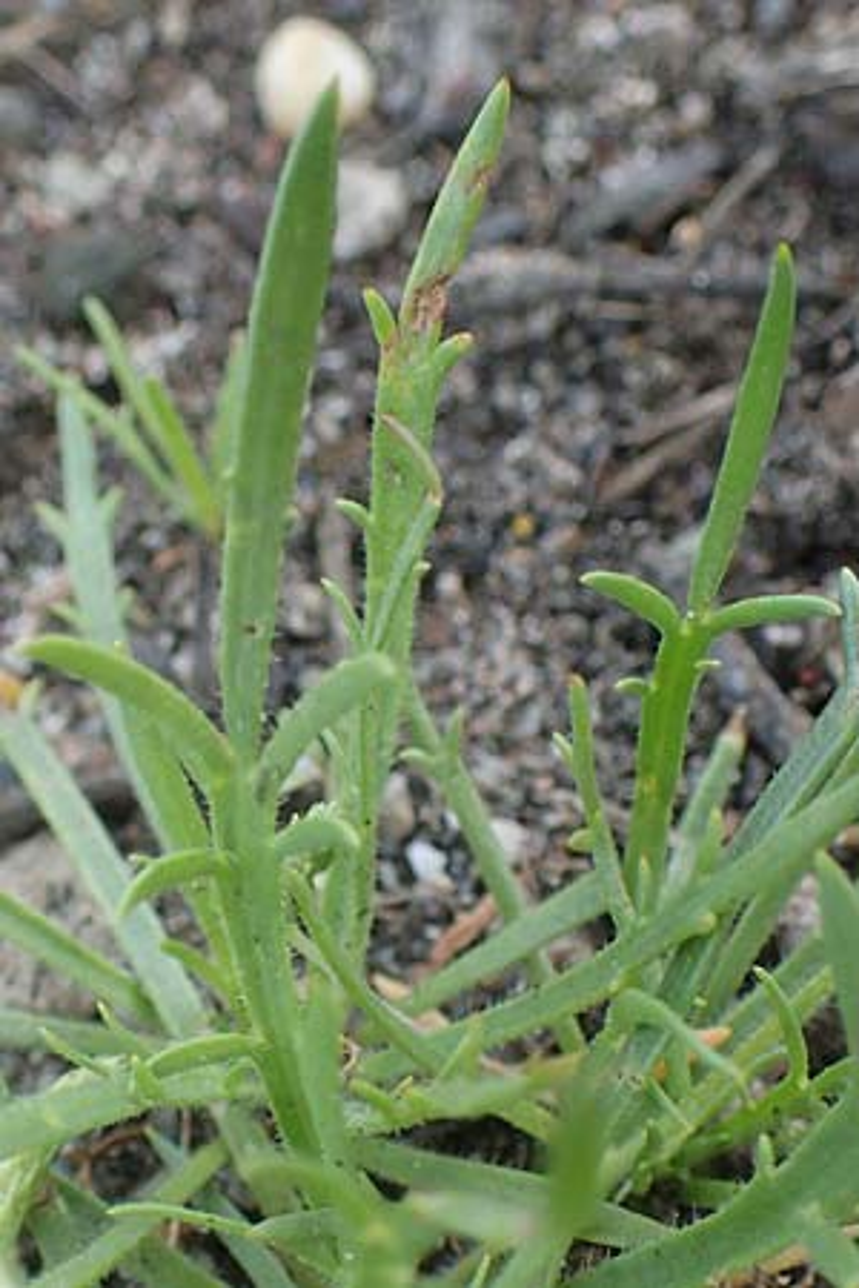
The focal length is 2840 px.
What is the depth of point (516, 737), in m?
0.17
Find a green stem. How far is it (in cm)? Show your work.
Pixel: (482, 845)
Edge pixels: (410, 688), (579, 1049)
Span in the image = sqrt((579 - 410)**2 + (1049 - 688)**2) = 399 px
True span ~ 2.1 cm
Distance from the camera = focal length * true span / span in the image = 2840 * 2.1 / 399 = 14.9 cm
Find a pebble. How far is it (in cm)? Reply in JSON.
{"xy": [310, 72], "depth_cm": 20.3}
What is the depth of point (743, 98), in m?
0.20
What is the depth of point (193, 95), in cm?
21.5
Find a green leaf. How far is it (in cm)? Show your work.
Pixel: (273, 419)
Edge pixels: (239, 751), (330, 93)
Span in the image = sqrt((330 - 239)**2 + (751 - 93)**2) = 664 px
True span ~ 2.7 cm
Distance from the camera = focal length * true span / span in the image = 2840 * 2.7 / 664 = 11.5 cm
